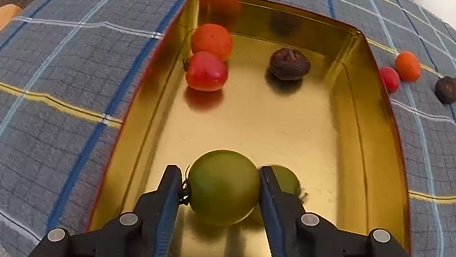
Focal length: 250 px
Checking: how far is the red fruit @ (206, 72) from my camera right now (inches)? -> approximately 7.3 inches
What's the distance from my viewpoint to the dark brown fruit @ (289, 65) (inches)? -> approximately 8.2 inches
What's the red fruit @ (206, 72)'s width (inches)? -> approximately 1.3 inches
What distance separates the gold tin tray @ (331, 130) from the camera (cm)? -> approximately 19.6 centimeters
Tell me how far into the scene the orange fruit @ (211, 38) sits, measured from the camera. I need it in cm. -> approximately 20.3 centimeters
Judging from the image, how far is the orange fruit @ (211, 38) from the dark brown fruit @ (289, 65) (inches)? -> approximately 2.8 inches
